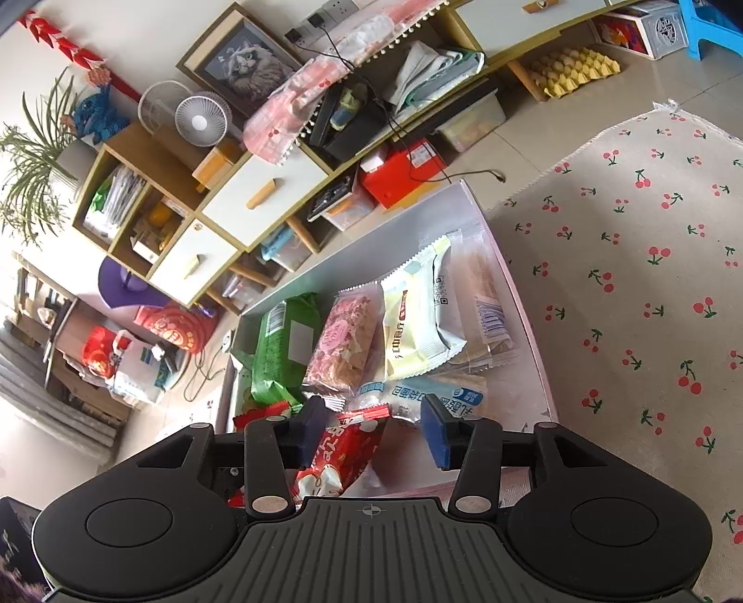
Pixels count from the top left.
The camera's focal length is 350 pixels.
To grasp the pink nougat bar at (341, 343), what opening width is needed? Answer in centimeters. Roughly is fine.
4
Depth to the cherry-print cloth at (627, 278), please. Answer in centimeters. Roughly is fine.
16
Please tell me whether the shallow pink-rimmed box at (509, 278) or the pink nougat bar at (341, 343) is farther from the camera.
pink nougat bar
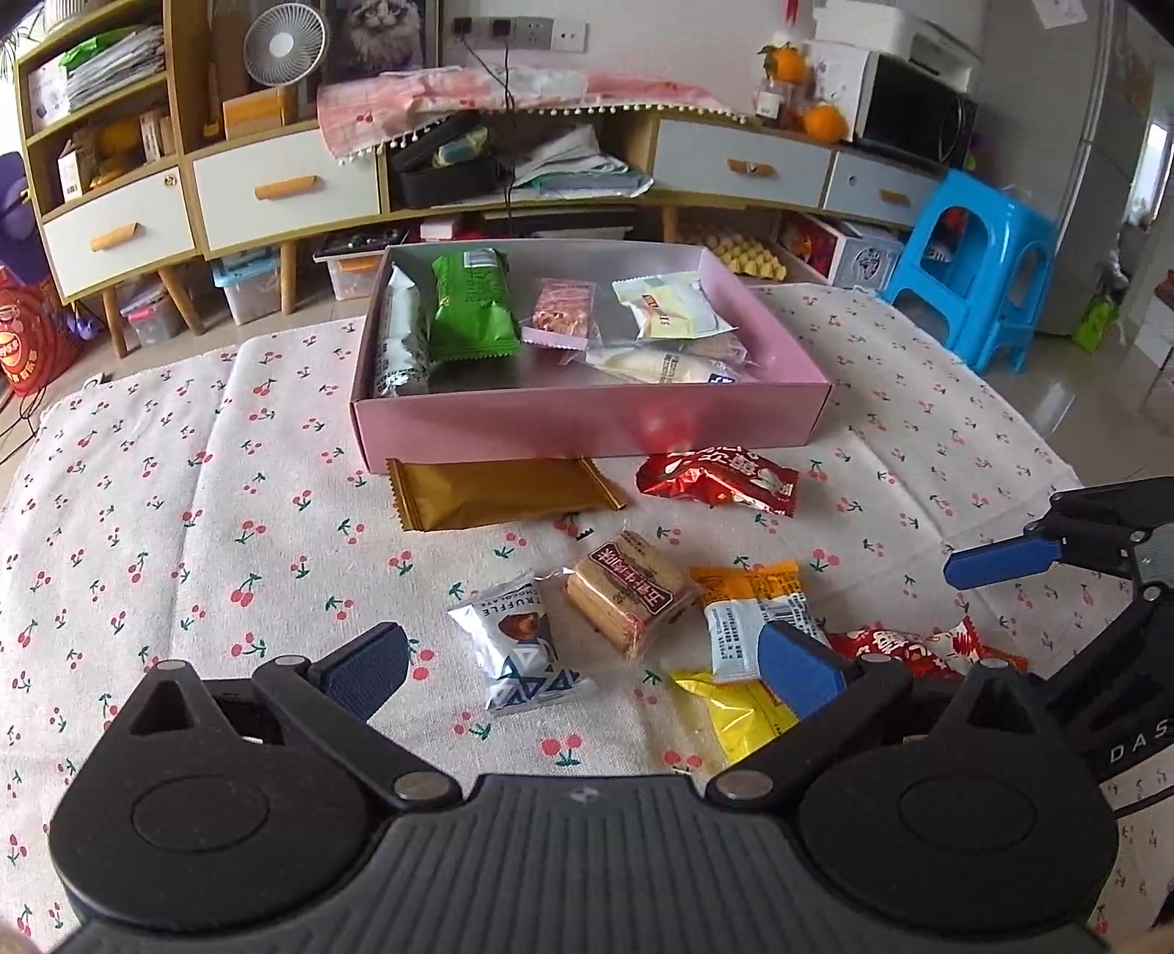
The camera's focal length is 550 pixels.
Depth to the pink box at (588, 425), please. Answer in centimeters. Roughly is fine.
26
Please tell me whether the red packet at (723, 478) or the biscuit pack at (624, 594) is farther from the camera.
red packet
